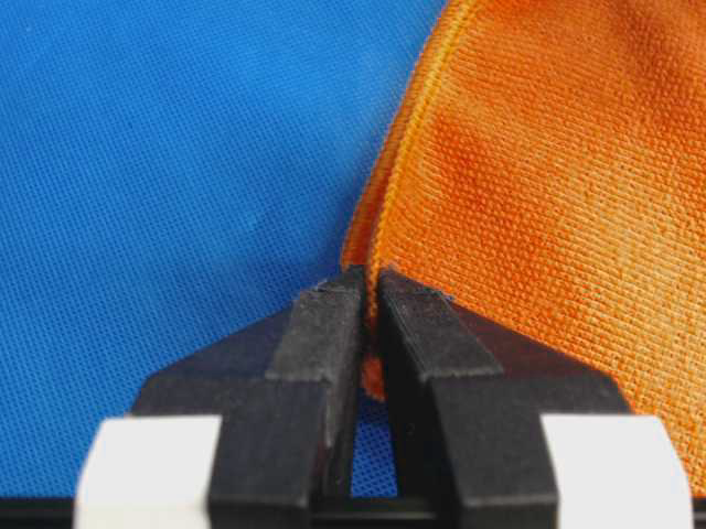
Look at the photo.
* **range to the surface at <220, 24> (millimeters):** 203
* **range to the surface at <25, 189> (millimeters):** 187
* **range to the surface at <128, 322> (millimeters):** 174
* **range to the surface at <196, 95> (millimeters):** 197
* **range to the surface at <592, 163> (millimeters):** 180
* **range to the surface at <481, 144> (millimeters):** 184
